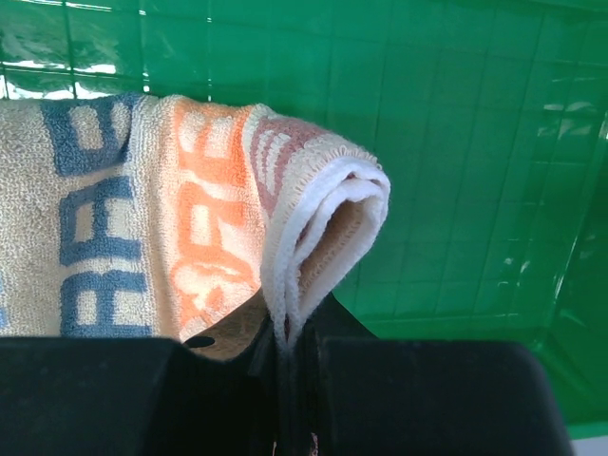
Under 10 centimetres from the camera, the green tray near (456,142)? No
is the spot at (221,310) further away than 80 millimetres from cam Yes
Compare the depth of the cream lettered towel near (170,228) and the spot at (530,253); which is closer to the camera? cream lettered towel near (170,228)
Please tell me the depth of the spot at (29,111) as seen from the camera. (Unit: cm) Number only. 14.1
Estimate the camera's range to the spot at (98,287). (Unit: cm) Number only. 16.3
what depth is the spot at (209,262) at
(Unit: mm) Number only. 166
